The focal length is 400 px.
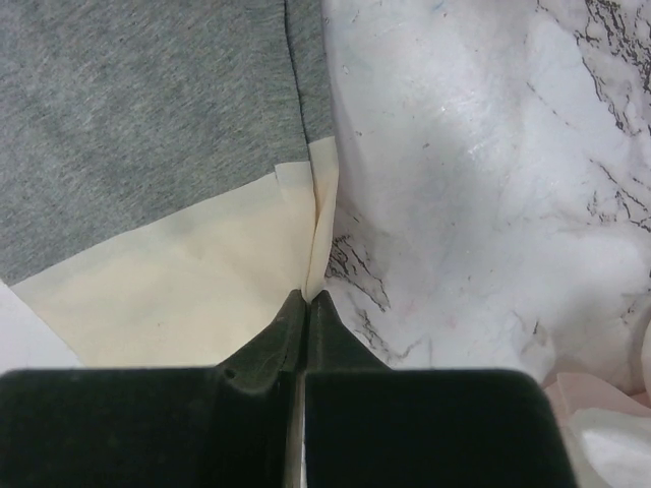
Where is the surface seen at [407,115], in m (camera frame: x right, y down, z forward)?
(0.027, -0.045, 0.137)

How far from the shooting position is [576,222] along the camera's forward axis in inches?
5.86

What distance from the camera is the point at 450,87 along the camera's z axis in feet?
0.434

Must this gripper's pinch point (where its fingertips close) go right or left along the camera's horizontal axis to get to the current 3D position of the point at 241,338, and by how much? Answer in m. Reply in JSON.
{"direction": "left", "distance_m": 0.033}

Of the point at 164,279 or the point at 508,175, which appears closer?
the point at 508,175

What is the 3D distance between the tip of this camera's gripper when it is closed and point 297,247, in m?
0.020

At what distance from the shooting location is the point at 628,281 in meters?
0.158

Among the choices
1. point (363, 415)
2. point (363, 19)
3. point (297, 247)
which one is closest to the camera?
point (363, 415)

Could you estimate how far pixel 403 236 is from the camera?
6.16 inches

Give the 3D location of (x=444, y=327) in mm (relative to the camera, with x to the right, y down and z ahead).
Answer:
(50, 36, 174)

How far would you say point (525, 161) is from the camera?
14.1cm

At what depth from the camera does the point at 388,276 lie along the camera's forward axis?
0.165m

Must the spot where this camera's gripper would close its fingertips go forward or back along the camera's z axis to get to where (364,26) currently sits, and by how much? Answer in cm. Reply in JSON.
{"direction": "back", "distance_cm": 2.3}

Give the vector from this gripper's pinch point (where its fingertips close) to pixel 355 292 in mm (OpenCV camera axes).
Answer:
(18, 0, 20)

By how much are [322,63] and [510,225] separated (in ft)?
0.296

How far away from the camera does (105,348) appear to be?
18.7 cm

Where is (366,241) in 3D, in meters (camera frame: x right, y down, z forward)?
(0.015, -0.002, 0.159)

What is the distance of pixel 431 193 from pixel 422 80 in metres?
0.040

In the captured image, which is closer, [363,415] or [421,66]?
[363,415]

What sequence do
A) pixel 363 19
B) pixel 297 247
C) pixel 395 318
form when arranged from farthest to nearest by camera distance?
pixel 395 318, pixel 297 247, pixel 363 19

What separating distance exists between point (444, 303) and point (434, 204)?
1.75 inches

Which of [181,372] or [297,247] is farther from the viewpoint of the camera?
[297,247]

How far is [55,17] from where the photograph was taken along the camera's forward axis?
127 mm

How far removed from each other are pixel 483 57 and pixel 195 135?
100 millimetres

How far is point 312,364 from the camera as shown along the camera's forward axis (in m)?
0.082

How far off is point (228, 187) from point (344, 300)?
0.220 ft

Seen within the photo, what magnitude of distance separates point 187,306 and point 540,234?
147 mm
